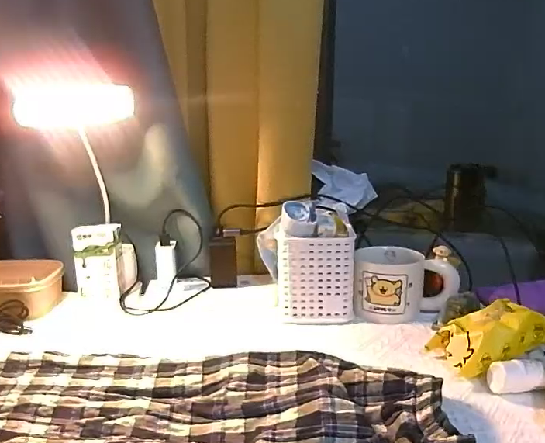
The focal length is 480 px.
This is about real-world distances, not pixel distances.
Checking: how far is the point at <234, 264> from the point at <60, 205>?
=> 28.6 cm
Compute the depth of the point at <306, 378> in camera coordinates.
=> 41.4 cm
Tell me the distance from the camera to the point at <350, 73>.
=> 75.2 cm
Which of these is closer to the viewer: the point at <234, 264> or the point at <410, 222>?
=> the point at <234, 264>
